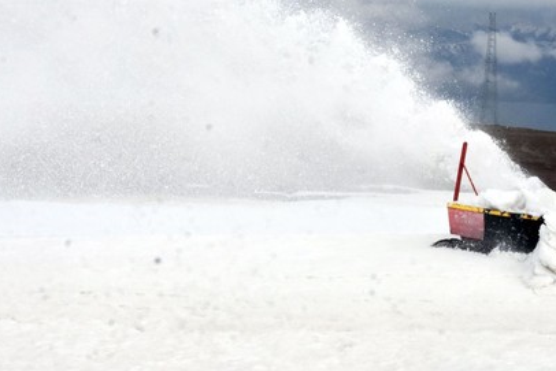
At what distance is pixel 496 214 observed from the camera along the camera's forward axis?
14085 millimetres

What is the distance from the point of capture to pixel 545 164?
1600 inches

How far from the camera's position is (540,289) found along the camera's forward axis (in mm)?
12623

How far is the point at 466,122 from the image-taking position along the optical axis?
27018 mm

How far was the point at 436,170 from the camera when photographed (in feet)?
90.6

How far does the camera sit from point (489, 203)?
14277 millimetres

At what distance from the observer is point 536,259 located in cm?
1305

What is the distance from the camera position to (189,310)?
12.1 meters
